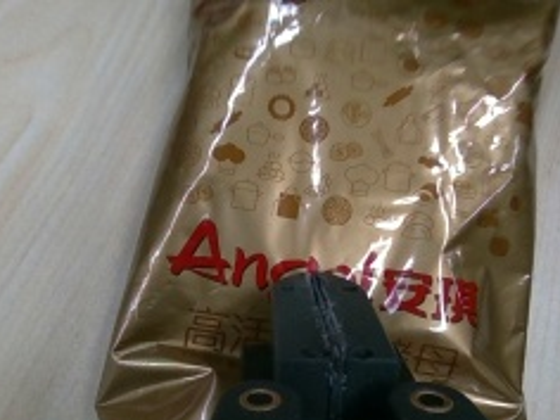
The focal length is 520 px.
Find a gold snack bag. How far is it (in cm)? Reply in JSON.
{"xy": [347, 167], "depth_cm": 9.9}
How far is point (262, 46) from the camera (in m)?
0.101
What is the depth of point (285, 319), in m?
0.084
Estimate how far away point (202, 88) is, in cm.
10.0
